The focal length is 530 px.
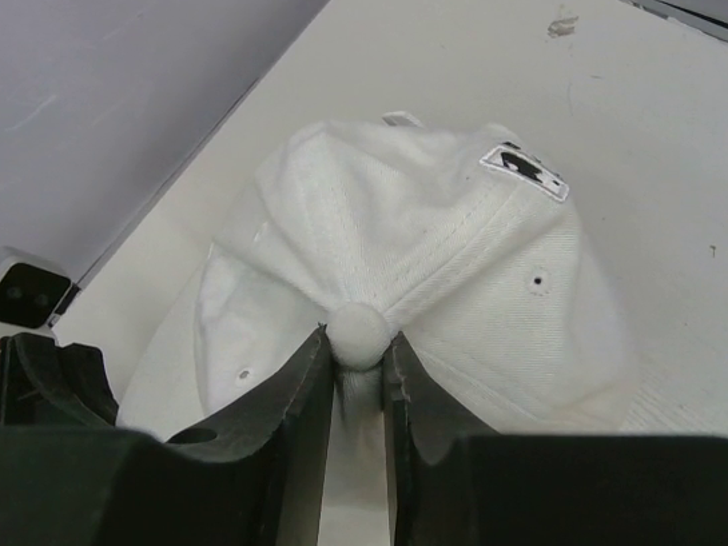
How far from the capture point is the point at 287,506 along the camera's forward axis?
72 mm

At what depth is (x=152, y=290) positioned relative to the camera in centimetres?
61.6

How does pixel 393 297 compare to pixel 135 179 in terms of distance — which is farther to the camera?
pixel 135 179

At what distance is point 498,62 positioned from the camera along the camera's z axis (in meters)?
0.544

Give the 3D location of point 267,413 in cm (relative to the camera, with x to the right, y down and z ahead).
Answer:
(-1.6, 2.3, 8.7)

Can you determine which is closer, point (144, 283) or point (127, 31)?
point (127, 31)

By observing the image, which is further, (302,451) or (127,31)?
(127,31)

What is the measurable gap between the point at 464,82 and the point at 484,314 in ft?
1.406

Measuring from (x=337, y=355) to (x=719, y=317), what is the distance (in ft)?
1.258

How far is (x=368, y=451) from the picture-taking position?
16.4 cm

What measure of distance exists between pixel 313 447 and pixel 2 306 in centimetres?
31.8

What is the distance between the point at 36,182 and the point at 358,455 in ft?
1.912

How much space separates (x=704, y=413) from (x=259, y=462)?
17.17 inches

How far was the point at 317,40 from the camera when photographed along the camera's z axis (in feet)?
2.110

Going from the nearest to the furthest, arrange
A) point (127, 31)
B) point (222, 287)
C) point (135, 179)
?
point (222, 287)
point (127, 31)
point (135, 179)

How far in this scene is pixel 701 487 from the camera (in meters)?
0.031

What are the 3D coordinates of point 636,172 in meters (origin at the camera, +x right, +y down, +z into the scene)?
(0.244, -0.090, 0.460)

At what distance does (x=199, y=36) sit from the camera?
0.617 metres

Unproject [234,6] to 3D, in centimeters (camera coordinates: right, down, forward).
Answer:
(-15.2, -31.4, 62.3)

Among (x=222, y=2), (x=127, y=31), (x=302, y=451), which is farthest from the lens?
(x=222, y=2)

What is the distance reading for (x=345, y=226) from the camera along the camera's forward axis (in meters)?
0.189

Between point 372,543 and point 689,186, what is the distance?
1.361 ft

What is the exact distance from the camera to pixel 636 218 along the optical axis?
0.448 meters
